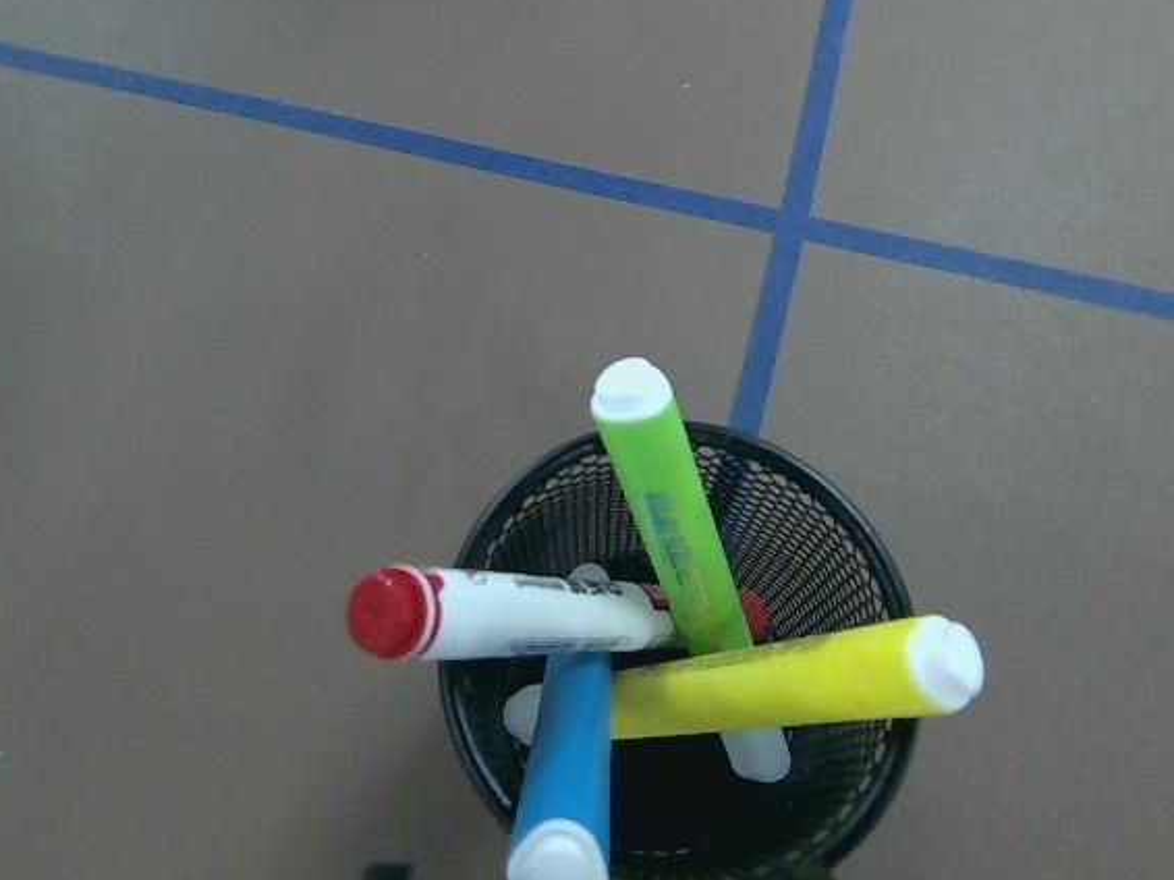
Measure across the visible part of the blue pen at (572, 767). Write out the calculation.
Physical size ≈ 1.4 cm
Opposite edges: (527, 767), (607, 768)
Apparent size = √((607 − 527)² + (768 − 767)²) = 80 px
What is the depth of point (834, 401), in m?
0.300
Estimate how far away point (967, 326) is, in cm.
30.7
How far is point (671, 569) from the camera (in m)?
0.201
